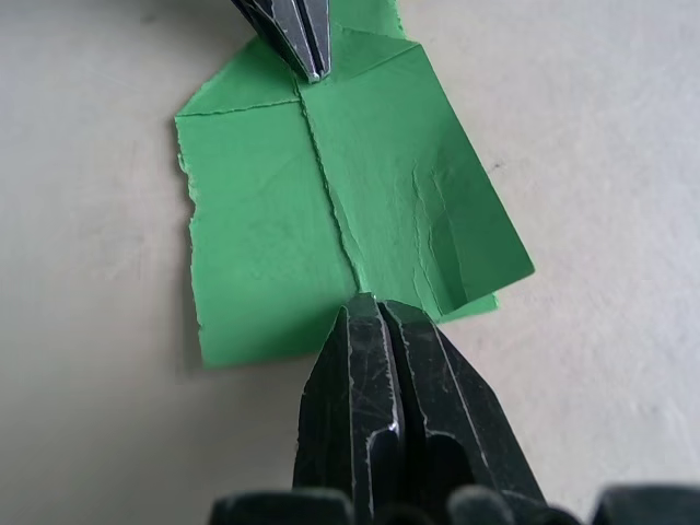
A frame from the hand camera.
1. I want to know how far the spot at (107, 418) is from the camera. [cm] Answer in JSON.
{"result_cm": 10.4}
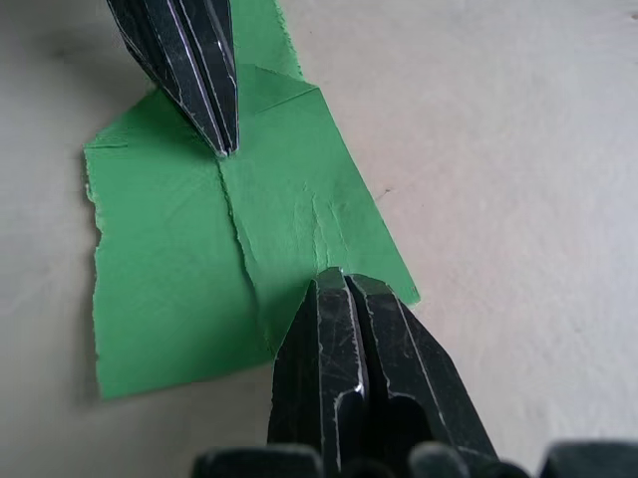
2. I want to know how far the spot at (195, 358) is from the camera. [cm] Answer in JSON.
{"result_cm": 9.7}
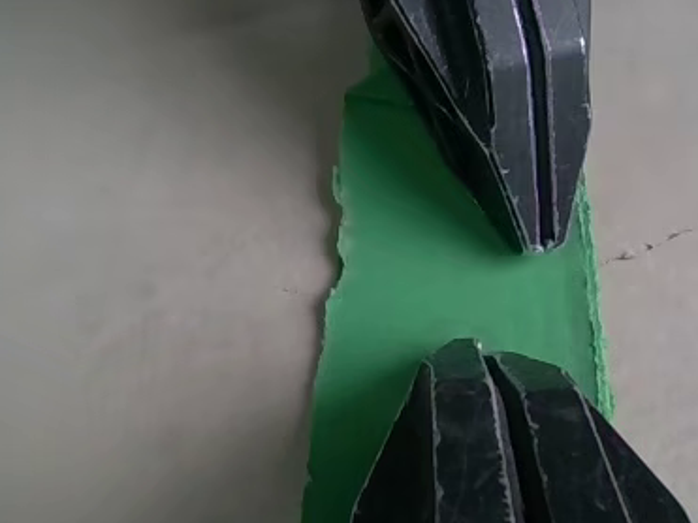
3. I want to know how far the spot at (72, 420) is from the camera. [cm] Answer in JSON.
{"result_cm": 11.0}
